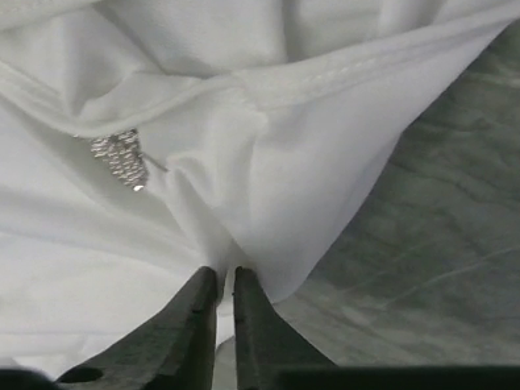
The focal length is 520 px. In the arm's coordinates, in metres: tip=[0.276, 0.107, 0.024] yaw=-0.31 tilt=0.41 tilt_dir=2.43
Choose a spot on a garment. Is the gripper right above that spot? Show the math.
Garment: at (267, 40)
Spot straight below the gripper: (223, 278)
Error right in the picture: about 0.008 m
Error up in the picture: about 0.069 m
Picture right, in the arm's axes = (cos(yaw), sin(yaw)) = (cos(-0.31), sin(-0.31)) = (0.952, -0.305)
Picture up, in the arm's axes = (-sin(yaw), cos(yaw)) = (0.305, 0.952)
Move = error right * picture right + error up * picture up = 0.008 * (0.952, -0.305) + 0.069 * (0.305, 0.952) = (0.029, 0.063) m
Target = tip + move = (0.276, 0.107) + (0.029, 0.063) = (0.305, 0.170) m
Distance to move = sqrt(0.029^2 + 0.063^2) = 0.069 m
Lined up (within 0.02 m)? 0.069 >= 0.02, so no
